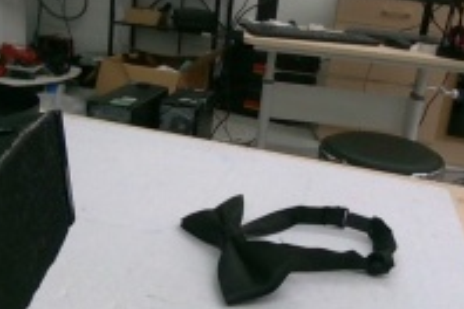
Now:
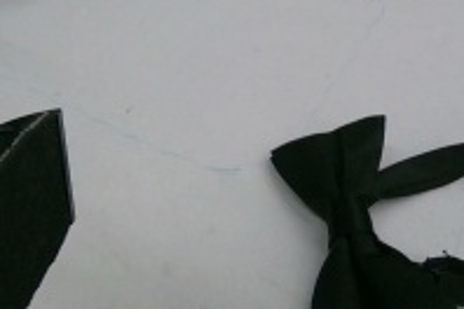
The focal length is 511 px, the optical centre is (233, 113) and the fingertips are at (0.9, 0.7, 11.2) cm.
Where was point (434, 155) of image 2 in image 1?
[271, 216]
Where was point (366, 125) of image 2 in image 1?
[233, 201]
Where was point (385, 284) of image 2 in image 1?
[253, 249]
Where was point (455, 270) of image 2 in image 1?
[286, 249]
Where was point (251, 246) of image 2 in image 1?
[177, 259]
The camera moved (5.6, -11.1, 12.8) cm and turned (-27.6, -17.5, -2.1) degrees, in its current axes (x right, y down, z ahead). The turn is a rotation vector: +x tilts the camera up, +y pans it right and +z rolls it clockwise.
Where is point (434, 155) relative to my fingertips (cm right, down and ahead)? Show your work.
Match in image 1: (271, 216)
Lens distortion: small
Without the rotation = (271, 216) rotated by (27.6, 17.5, 2.1) degrees = (443, -35)
Shift in y = -35 - 155 = -190 px
Pixels from centre = -35 - 113 = -148 px
Depth = (focal length * move down - pixels from centre * move ahead) / shift = (511 * (-11.1) - (-148) * 12.8) / (-190) = (-5672.1 - (-1894.4)) / (-190) = -3777.7 / (-190) = 19.9 cm
Right of the camera = (x - centre x) * depth / focal length = (434 - 233) * 19.9 / 511 = 7.8 cm
Down from the camera = (y - centre y) * depth / focal length = (155 - 113) * 19.9 / 511 = 1.6 cm
From the fingertips = (right, down, depth) - fingertips = (7.8, 1.6, 19.9) - (0.9, 0.7, 11.2) = (6.9, 0.9, 8.7) cm
Between the fingers? no
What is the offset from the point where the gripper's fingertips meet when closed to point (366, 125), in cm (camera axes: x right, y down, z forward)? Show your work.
Match in image 1: (233, 201)
Lens distortion: small
Without the rotation = (233, 201) rotated by (27.6, 17.5, 2.1) degrees = (402, -52)
Shift in y = -52 - 125 = -177 px
Pixels from centre = -52 - 113 = -165 px
Depth = (focal length * move down - pixels from centre * move ahead) / shift = (511 * (-11.1) - (-165) * 12.8) / (-177) = (-5672.1 - (-2112)) / (-177) = -3560.1 / (-177) = 20.1 cm
Right of the camera = (x - centre x) * depth / focal length = (366 - 233) * 20.1 / 511 = 5.2 cm
Down from the camera = (y - centre y) * depth / focal length = (125 - 113) * 20.1 / 511 = 0.5 cm
From the fingertips = (right, down, depth) - fingertips = (5.2, 0.5, 20.1) - (0.9, 0.7, 11.2) = (4.3, -0.2, 8.9) cm
Between the fingers? no
